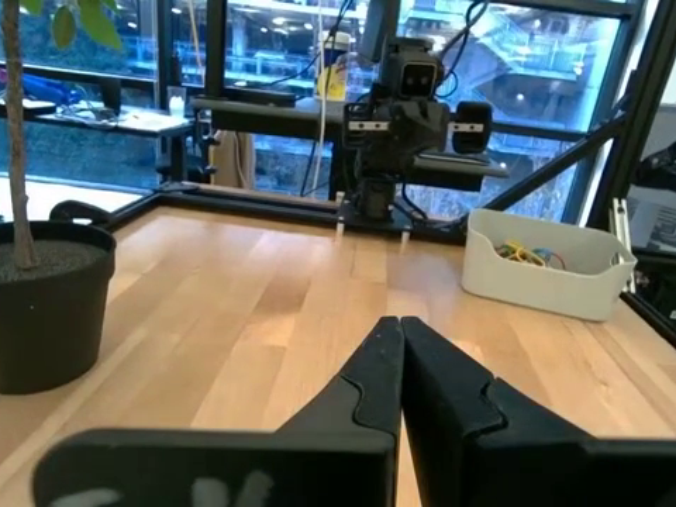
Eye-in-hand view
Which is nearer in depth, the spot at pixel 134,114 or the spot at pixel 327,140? spot at pixel 327,140
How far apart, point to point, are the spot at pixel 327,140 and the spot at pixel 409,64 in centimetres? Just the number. 56.6
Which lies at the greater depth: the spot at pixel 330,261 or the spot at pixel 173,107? spot at pixel 173,107
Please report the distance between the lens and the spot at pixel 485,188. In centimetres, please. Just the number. 123.6
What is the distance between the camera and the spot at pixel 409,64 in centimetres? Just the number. 55.3
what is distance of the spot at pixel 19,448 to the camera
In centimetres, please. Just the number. 28.2
